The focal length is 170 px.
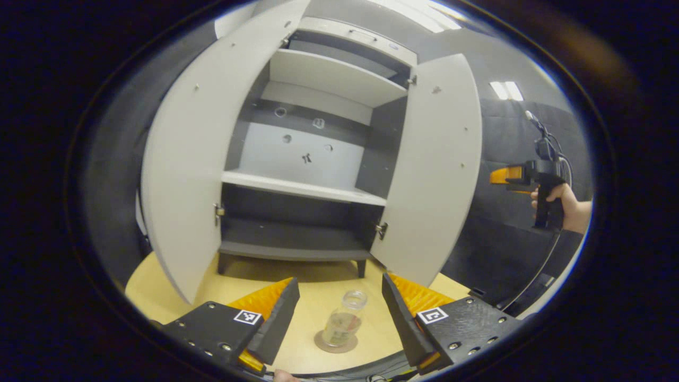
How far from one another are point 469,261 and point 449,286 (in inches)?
18.38

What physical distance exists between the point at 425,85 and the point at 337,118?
404mm

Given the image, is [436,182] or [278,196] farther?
[278,196]

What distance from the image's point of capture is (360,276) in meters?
0.63

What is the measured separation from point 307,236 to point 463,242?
1.11 m

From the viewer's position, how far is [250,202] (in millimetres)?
622

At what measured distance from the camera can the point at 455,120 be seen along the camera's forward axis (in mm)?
316

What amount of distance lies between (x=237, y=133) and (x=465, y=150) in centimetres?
63.3

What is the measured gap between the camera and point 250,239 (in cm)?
47.1

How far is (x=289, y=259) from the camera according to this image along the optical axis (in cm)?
44.9

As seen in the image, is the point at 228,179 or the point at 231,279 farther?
the point at 231,279

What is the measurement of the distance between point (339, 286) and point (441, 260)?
398mm

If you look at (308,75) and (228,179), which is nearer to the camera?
(228,179)

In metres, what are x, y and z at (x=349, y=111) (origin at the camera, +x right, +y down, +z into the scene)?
(0.048, -0.429, 0.680)

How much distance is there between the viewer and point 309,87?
23.37 inches

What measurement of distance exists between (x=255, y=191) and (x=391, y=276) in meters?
0.62

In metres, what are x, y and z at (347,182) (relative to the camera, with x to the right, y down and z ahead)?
(0.039, -0.065, 0.766)

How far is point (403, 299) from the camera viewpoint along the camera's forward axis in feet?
0.31

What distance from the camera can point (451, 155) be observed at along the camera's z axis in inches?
13.02

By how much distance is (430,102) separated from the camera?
1.290ft

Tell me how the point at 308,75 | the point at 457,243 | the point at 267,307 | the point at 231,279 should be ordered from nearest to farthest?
1. the point at 267,307
2. the point at 231,279
3. the point at 308,75
4. the point at 457,243

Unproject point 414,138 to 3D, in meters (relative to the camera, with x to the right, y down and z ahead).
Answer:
(0.230, -0.198, 0.460)

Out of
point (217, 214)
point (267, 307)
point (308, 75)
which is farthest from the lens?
point (308, 75)
